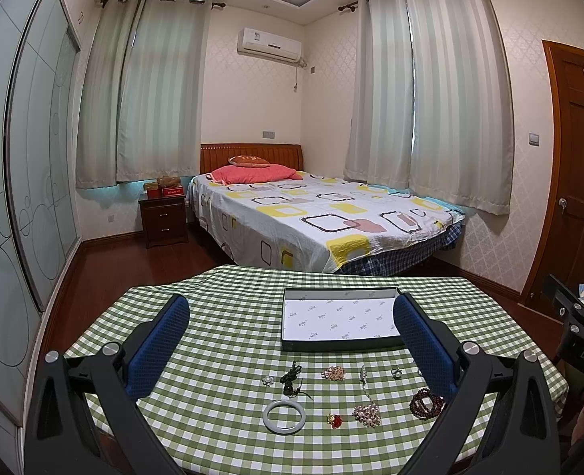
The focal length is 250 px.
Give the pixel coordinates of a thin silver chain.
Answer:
[363, 378]

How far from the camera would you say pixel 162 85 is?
6.259 feet

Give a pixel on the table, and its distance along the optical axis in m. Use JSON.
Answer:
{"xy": [220, 329], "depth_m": 0.537}

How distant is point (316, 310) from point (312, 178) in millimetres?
2333

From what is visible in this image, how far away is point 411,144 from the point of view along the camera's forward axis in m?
1.875

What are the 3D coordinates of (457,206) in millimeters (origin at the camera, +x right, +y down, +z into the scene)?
(1327, -237, 1650)

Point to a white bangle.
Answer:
[284, 411]

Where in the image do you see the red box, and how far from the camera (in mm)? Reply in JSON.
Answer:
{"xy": [173, 191], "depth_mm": 2159}

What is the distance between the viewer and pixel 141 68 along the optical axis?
1683mm

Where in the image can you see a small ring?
(396, 373)

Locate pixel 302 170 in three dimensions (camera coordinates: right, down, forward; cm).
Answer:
(14.0, -88.9, 323.0)

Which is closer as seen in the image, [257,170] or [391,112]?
[391,112]

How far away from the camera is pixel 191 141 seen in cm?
227.8

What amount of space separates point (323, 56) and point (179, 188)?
238.5 cm

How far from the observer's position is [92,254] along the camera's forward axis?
183.9 cm

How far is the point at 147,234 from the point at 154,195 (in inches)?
15.10

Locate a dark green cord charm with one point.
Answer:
(289,380)

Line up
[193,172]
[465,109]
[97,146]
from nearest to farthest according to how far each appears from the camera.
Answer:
[465,109] < [97,146] < [193,172]

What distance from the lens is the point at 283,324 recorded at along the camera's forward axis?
0.563m

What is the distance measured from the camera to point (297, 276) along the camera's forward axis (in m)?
0.836

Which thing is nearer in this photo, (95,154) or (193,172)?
(95,154)

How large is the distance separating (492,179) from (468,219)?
39.6cm

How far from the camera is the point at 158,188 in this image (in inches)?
83.87
